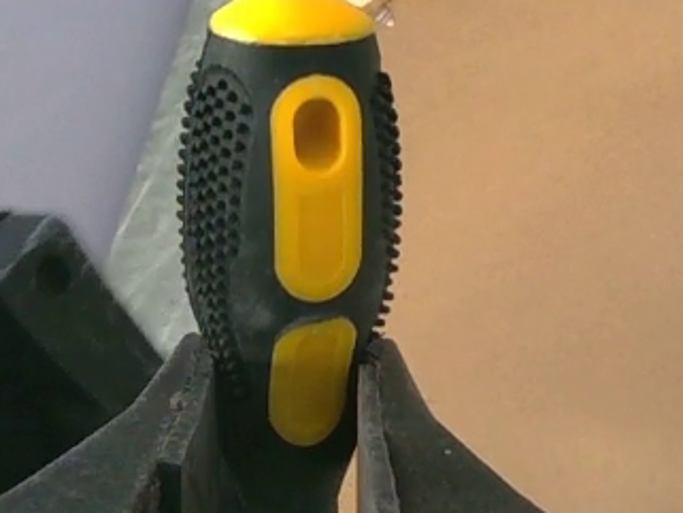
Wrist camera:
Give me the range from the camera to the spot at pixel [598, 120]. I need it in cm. roughly 41.3 cm
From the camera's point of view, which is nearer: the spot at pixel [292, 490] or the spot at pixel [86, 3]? the spot at pixel [292, 490]
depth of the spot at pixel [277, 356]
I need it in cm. roughly 12.3 cm
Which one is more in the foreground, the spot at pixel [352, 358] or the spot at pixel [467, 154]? the spot at pixel [352, 358]
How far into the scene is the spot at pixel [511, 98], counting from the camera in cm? roughly 45.5 cm
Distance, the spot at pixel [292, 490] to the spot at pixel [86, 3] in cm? roughly 71.8 cm
